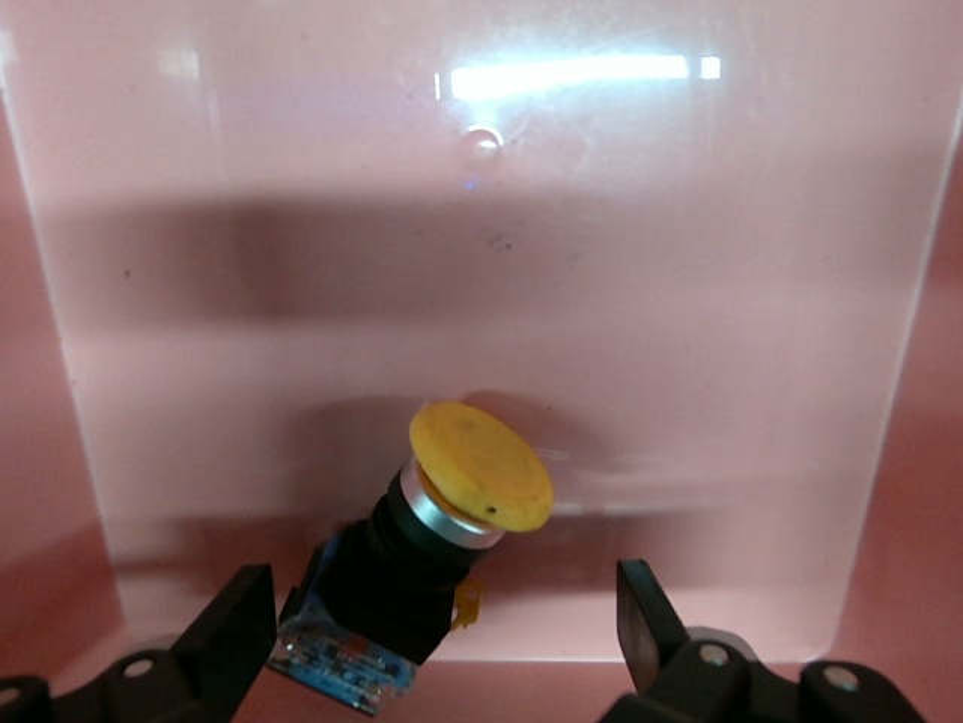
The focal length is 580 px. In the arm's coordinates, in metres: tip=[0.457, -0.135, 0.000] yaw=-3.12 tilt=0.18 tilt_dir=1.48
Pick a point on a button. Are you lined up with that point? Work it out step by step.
Button: pixel (429, 550)
Going straight down, the gripper lands at: (446, 576)
Gap right in the picture ≈ -0.001 m
Gap up in the picture ≈ 0.024 m
Picture right, in the arm's axes = (cos(yaw), sin(yaw)) = (cos(-3.12), sin(-3.12)) = (-1.000, -0.022)
Picture up, in the arm's axes = (-sin(yaw), cos(yaw)) = (0.022, -1.000)
Move = gap right × picture right + gap up × picture up = -0.001 × (-1.000, -0.022) + 0.024 × (0.022, -1.000) = (0.002, -0.024) m
Goal = tip + move = (0.457, -0.135) + (0.002, -0.024) = (0.459, -0.159) m
Distance to move = √(0.002² + (-0.024)²) = 0.024 m
Lined up (within 0.02 m)? 0.024 ≥ 0.02, so no
